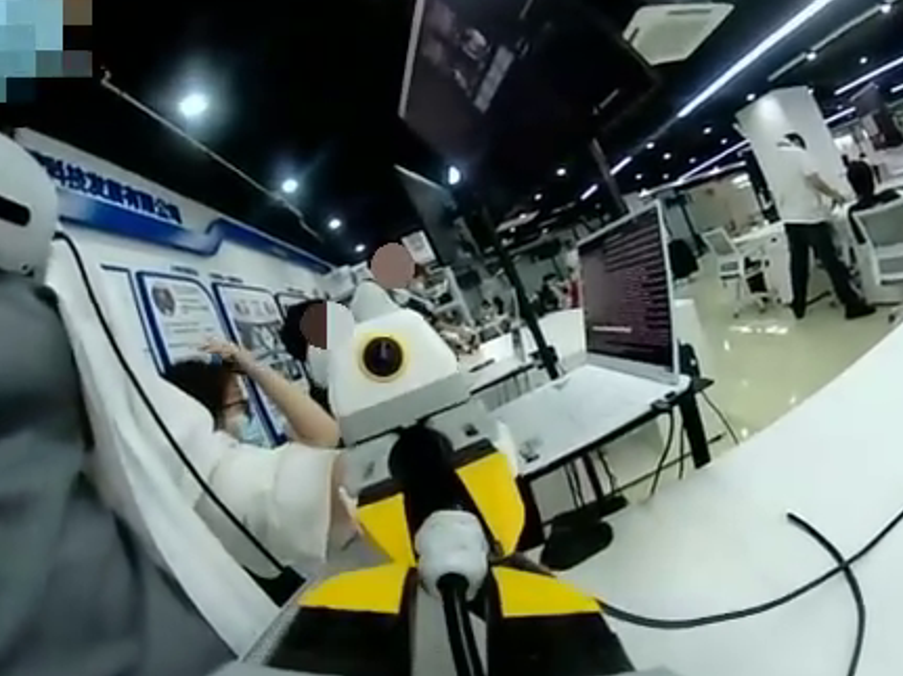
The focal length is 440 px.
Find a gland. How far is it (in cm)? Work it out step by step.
Position in the image: (453, 547)
Endpoints: (417, 555), (487, 555)
Apparent size = 487 - 417 = 70 px
Real size ≈ 1.9 cm
Depth = focal length · real size / apparent size = 440 · 1.9 / 70 = 11.9 cm
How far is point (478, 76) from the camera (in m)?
0.57
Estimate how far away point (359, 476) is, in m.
0.21
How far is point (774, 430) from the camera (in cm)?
56.1
